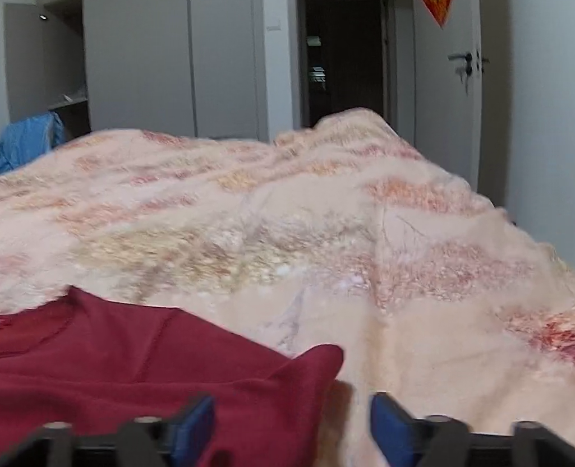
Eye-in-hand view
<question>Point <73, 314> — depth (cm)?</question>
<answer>31.0 cm</answer>
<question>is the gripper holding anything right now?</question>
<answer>no, it doesn't look like the gripper is holding anything.</answer>
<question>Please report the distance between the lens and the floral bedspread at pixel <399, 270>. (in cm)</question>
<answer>32.0 cm</answer>
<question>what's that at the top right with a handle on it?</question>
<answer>it's an open door with a dark handle.</answer>
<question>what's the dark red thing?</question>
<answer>it's a piece of dark red fabric that looks like a garment.</answer>
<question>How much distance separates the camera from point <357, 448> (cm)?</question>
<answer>17.0 cm</answer>
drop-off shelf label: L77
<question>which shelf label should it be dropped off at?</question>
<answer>it should go to the shelf labelled L77.</answer>
